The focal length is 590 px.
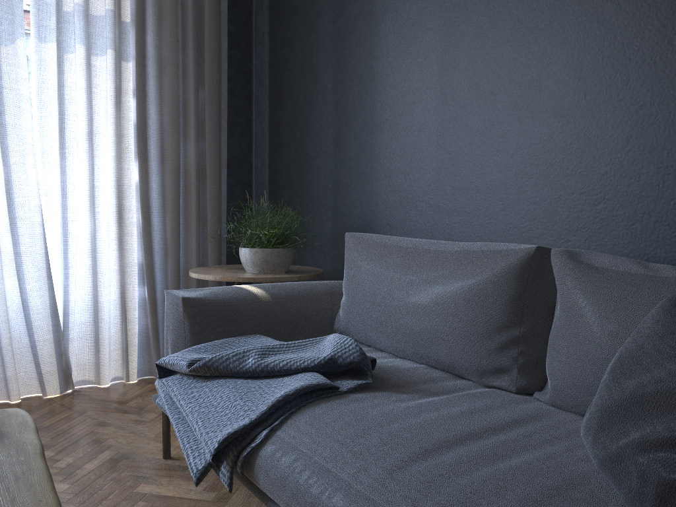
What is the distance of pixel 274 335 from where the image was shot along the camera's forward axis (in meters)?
2.06

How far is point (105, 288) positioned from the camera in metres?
2.85

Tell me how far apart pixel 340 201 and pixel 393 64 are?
2.16 feet

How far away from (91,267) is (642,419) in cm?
257

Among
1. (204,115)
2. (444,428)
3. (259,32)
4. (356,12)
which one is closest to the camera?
(444,428)

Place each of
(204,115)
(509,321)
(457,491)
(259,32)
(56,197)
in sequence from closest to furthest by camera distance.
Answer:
(457,491)
(509,321)
(56,197)
(204,115)
(259,32)

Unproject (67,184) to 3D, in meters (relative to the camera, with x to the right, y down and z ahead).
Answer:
(-1.26, -0.36, 2.71)

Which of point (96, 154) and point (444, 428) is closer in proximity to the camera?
point (444, 428)

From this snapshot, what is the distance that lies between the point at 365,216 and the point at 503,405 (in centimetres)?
132

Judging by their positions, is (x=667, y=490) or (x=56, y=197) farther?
(x=56, y=197)

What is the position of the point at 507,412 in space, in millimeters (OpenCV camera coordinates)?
(388, 341, 1335)

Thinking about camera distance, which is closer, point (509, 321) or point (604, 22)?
point (509, 321)

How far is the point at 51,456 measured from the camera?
6.76 ft

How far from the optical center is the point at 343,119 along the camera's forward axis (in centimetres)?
267

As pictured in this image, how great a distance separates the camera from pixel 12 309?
266 cm

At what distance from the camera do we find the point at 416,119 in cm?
226

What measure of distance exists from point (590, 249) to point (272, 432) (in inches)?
40.3

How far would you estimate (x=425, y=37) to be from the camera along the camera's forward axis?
2.21 m

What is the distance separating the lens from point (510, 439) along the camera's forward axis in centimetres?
119

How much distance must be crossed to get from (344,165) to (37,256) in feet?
4.79

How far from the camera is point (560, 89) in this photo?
173 cm

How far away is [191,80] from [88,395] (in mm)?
1627

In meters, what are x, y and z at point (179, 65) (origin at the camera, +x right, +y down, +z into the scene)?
(-0.80, -1.00, 2.96)
